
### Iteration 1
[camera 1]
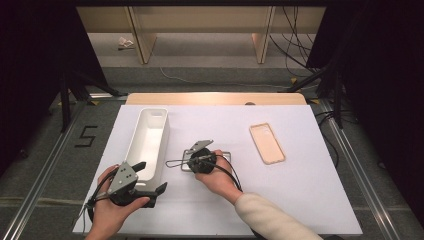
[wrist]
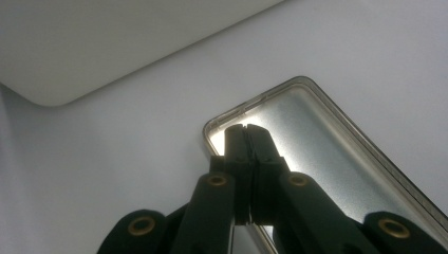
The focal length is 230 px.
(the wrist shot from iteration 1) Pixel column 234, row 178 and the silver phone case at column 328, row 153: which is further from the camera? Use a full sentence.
Given pixel column 234, row 178 and the silver phone case at column 328, row 153, the farther one from the lens is the silver phone case at column 328, row 153.

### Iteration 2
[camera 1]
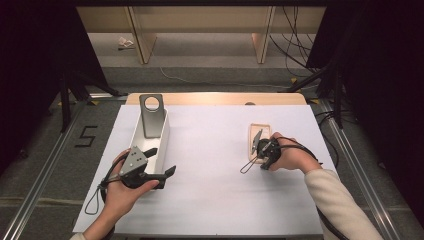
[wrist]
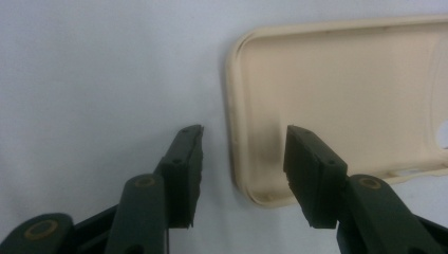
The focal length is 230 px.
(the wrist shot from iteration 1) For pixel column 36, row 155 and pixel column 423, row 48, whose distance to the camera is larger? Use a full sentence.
Between pixel column 36, row 155 and pixel column 423, row 48, the greater distance from the camera belongs to pixel column 423, row 48.
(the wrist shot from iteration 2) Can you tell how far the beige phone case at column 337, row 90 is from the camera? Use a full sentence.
The beige phone case at column 337, row 90 is at a depth of 0.115 meters.
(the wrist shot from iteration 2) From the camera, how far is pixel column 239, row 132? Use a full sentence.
Measured from the camera, pixel column 239, row 132 is 0.108 meters away.
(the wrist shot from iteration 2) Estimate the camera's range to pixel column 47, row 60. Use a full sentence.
The depth at pixel column 47, row 60 is 0.090 meters.
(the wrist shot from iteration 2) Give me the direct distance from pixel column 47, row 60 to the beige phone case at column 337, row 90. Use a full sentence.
The 3D distance between pixel column 47, row 60 and the beige phone case at column 337, row 90 comes to 0.130 meters.
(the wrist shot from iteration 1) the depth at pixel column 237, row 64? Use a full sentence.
Pixel column 237, row 64 lies at roughly 0.161 meters from the camera.
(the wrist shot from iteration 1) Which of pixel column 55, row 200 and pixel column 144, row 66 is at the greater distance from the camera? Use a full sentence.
Comparing how far pixel column 55, row 200 and pixel column 144, row 66 are from the camera, the farther is pixel column 144, row 66.
